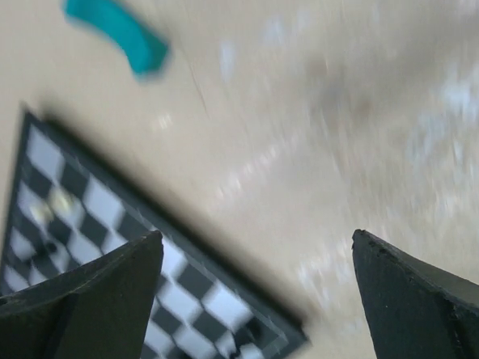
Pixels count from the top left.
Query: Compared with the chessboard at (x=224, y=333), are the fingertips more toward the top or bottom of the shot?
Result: Top
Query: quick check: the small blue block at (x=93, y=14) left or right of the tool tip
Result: Left
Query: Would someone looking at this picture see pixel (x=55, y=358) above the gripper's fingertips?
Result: No
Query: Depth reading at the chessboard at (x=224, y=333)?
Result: 12.5 inches
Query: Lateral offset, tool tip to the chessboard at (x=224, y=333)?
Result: Left: 1.1 inches
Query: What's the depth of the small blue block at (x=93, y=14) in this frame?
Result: 9.6 inches
